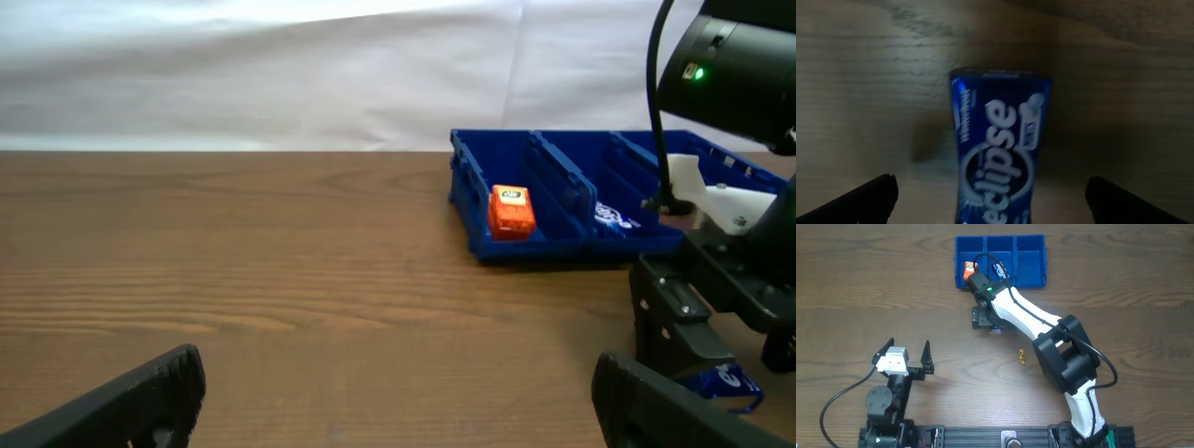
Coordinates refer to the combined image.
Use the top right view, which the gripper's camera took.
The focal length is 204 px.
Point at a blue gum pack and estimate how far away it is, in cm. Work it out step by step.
Position in the image: (998, 143)
Endpoints: (958, 146), (1038, 146)
Size in the image = 1038 - 958 = 80 px
Real size ~ 3.1 cm
Distance = focal length * real size / size in the image = 204 * 3.1 / 80 = 7.9 cm
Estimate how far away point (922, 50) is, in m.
0.09
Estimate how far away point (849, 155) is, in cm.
10.8
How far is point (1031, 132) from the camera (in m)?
0.07
